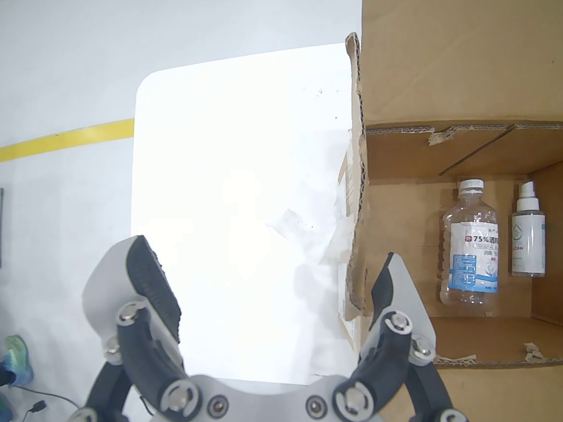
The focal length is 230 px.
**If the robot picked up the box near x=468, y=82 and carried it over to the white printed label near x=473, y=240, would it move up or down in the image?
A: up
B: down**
B

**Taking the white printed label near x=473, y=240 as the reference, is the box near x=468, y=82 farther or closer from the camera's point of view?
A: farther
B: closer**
B

